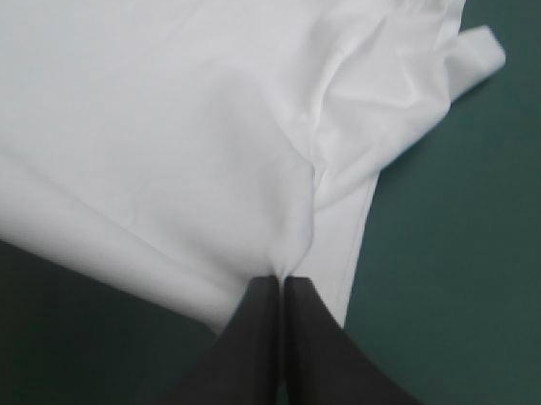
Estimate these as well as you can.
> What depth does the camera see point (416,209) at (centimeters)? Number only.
26.7
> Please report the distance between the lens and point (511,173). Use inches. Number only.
10.7
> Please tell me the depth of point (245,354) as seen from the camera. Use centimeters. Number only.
8.3
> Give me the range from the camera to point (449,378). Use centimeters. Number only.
24.1
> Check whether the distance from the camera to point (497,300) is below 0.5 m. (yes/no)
yes
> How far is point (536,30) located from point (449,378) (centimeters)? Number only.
22.2
